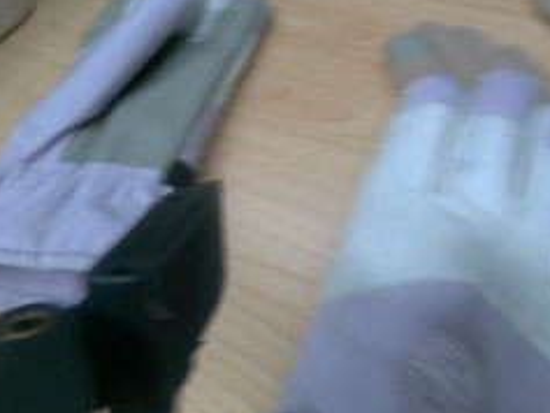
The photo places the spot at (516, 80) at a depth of 20.9 centimetres.
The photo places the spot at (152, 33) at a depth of 27.6 centimetres.
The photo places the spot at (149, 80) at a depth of 28.5 centimetres.
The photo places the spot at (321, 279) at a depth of 22.3 centimetres.
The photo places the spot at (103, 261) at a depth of 7.1 centimetres.
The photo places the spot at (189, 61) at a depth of 28.9 centimetres.
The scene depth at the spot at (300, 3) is 33.7 centimetres.
